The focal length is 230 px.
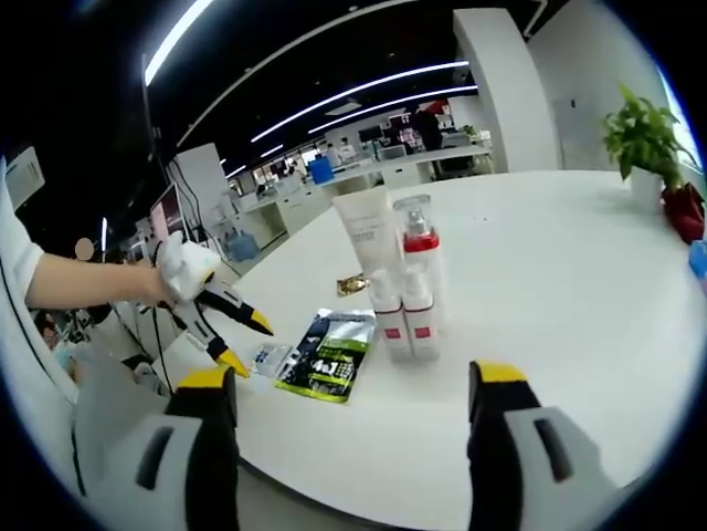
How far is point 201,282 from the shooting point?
0.230 m

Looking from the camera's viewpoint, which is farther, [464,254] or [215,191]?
[215,191]

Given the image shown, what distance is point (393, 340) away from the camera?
23.1 centimetres

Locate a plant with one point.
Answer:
[642, 139]

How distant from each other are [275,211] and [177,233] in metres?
3.932

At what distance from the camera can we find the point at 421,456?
142mm

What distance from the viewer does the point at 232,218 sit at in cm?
351.4

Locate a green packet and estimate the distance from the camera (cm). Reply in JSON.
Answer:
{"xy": [326, 368], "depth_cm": 26.9}

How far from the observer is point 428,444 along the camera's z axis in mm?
150

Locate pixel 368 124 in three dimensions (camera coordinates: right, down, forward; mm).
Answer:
(408, -3437, 4979)

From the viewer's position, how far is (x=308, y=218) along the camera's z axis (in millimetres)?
2940

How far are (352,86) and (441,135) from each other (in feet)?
6.835

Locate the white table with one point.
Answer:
(574, 276)

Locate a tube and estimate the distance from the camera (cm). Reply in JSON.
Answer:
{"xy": [365, 236], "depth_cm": 23.8}

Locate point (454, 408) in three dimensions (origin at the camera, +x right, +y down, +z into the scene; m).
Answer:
(0.097, 0.137, 0.173)

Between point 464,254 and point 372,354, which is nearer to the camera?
point 372,354

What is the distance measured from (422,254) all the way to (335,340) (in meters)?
0.172

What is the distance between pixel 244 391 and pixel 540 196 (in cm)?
86.6

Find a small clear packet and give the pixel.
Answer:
(268, 357)

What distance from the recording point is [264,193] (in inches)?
140.53

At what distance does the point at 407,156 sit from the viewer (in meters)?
3.255

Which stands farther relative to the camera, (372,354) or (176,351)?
(176,351)
